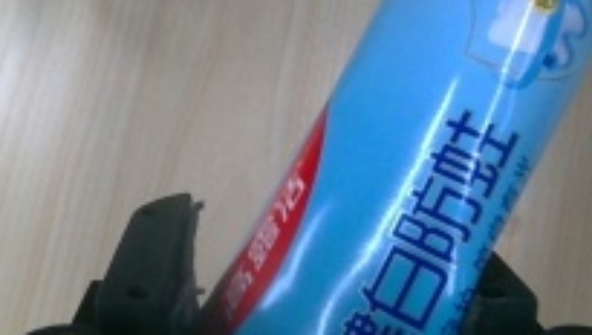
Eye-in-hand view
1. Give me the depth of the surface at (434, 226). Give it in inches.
3.1
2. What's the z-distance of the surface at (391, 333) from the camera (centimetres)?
7.7
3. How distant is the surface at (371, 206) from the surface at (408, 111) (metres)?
0.013
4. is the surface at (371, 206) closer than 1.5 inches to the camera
No
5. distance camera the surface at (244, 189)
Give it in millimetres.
220
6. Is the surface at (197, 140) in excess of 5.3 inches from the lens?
Yes
